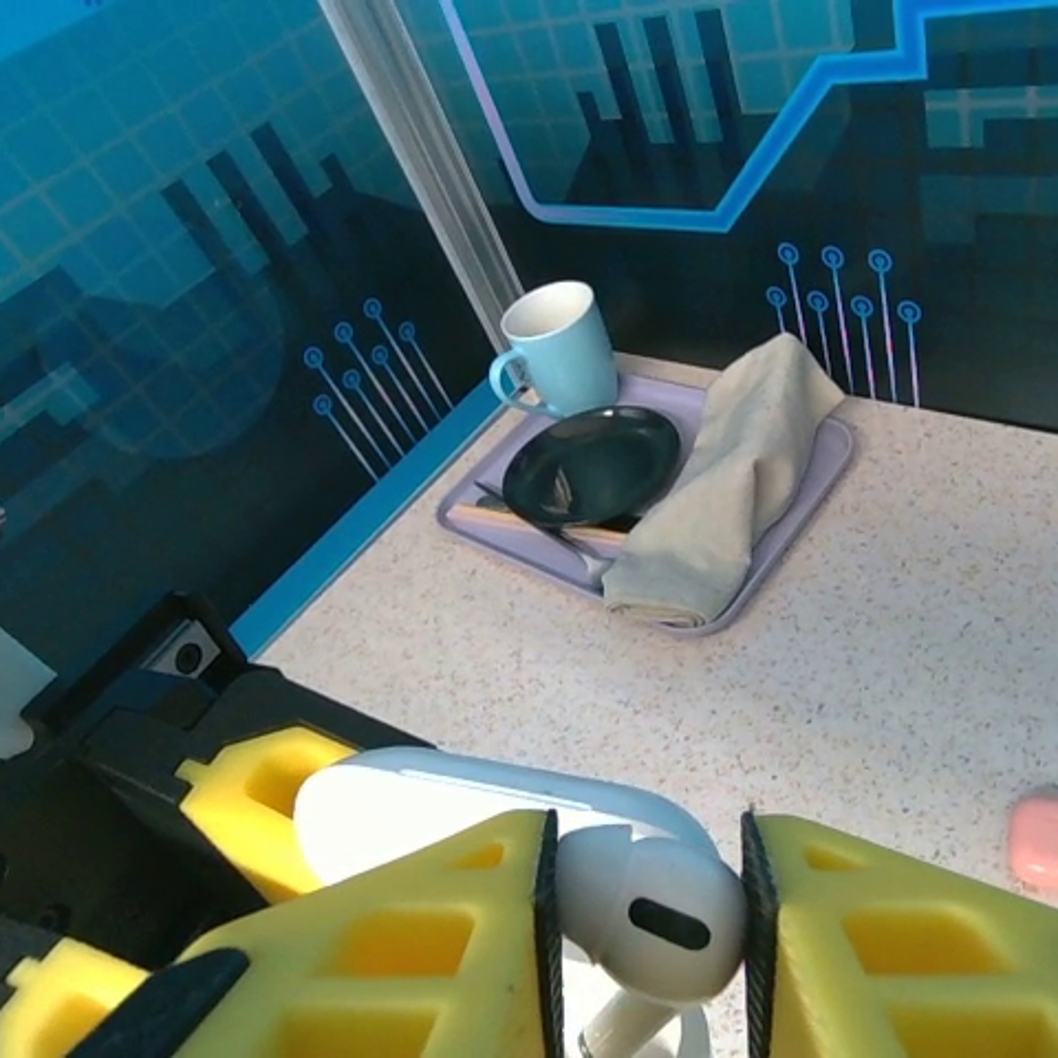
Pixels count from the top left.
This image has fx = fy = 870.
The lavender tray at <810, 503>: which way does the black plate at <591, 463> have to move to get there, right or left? right
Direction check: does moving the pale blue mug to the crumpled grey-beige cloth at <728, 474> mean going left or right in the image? right
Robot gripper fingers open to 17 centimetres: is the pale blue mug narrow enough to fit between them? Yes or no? yes
